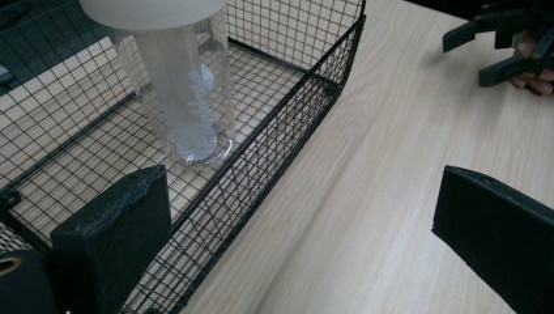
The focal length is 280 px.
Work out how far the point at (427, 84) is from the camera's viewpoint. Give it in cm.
37.3

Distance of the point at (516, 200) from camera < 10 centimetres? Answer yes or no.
Yes

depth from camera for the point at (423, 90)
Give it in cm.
36.7

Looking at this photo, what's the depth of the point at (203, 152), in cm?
25.8

